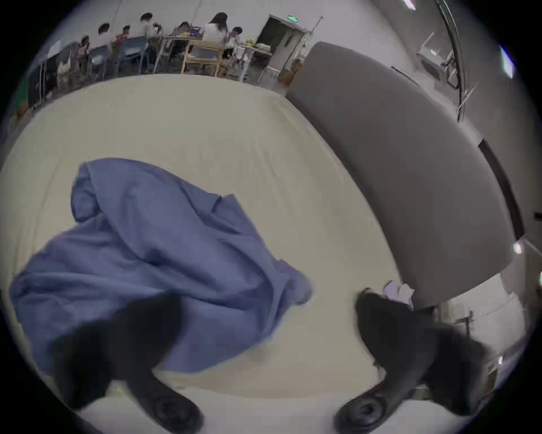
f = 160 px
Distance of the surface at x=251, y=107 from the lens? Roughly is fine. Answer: About 571 mm
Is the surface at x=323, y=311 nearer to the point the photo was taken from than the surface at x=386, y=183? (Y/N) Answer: Y
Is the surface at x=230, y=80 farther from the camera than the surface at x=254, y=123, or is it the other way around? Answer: The surface at x=230, y=80
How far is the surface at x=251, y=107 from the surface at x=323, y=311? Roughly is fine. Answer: About 740 mm
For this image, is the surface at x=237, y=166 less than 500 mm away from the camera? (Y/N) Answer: Y
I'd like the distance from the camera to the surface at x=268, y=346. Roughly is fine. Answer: About 196 mm
